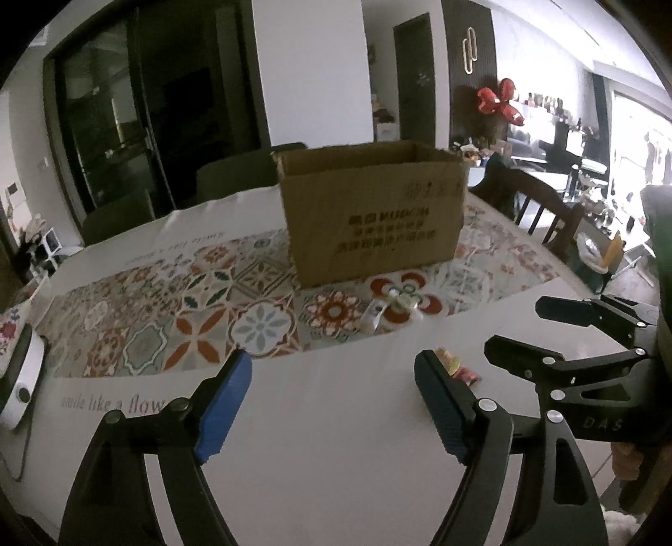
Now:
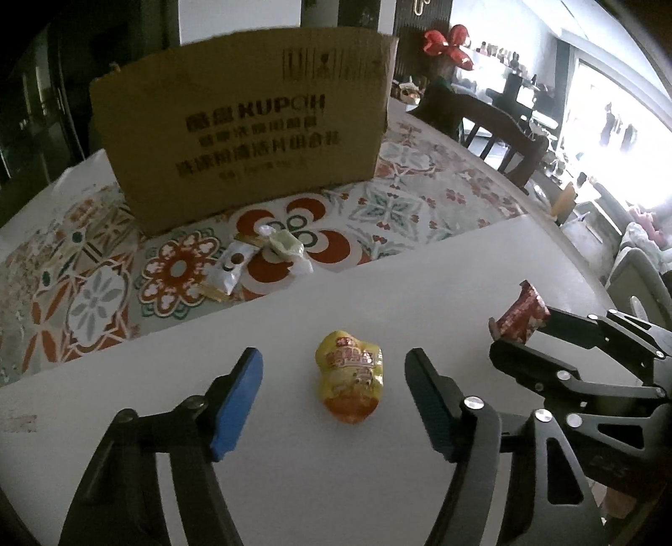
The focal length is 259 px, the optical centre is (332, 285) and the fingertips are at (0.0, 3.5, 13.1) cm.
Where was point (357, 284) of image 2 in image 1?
[447, 328]
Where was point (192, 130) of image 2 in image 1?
[351, 224]
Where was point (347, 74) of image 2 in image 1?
[441, 194]
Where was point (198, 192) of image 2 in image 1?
[347, 263]
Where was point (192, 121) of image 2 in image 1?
[352, 219]
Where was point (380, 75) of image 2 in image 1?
[460, 193]
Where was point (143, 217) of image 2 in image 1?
[304, 275]
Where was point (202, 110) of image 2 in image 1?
[359, 214]
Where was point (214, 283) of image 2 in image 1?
[366, 322]
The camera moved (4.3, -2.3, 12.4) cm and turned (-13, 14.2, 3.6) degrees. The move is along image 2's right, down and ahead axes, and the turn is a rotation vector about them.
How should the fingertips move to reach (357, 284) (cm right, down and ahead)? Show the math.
Same point in image 1: (447, 328)
Lens distortion: too large to triangulate
Estimated depth ≈ 16.8 cm
Right of the camera = (x − centre x) × depth ÷ focal length = (357 − 332) × 16.8 ÷ 259 = 1.6 cm
Down from the camera = (y − centre y) × depth ÷ focal length = (284 − 285) × 16.8 ÷ 259 = -0.1 cm
From the fingertips = (right, down, depth) − fingertips = (1.6, -0.1, 16.8) − (0.0, 3.5, 13.1) = (1.6, -3.6, 3.7) cm
If I closed now, would that point be between the fingertips? no
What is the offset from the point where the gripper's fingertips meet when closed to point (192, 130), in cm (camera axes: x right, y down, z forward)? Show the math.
Same point in image 1: (351, 224)
Lens distortion: too large to triangulate
Estimated depth ≈ 13.4 cm
Right of the camera ≈ -9.6 cm
Down from the camera ≈ -10.6 cm
From the fingertips = (right, down, depth) − fingertips = (-9.6, -10.6, 13.4) − (0.0, 3.5, 13.1) = (-9.6, -14.1, 0.3) cm
If I closed now, would that point be between the fingertips? no
